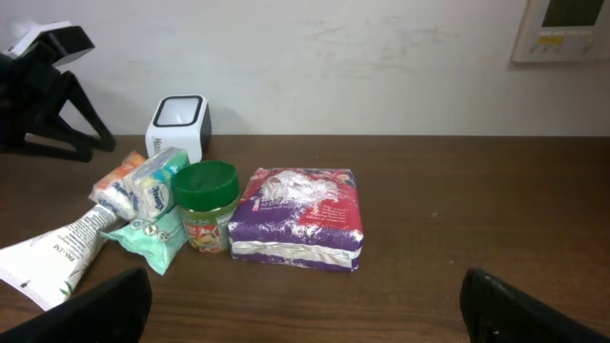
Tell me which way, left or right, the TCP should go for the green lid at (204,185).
left
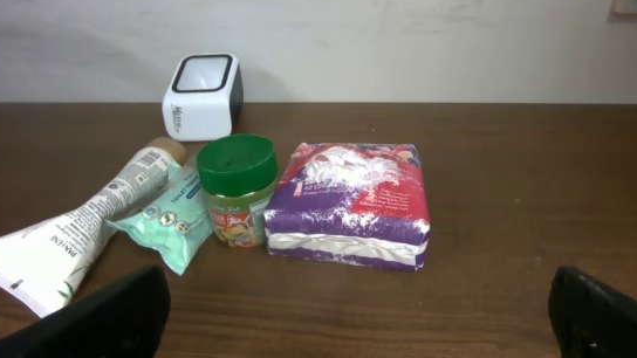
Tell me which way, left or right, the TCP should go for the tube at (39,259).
left
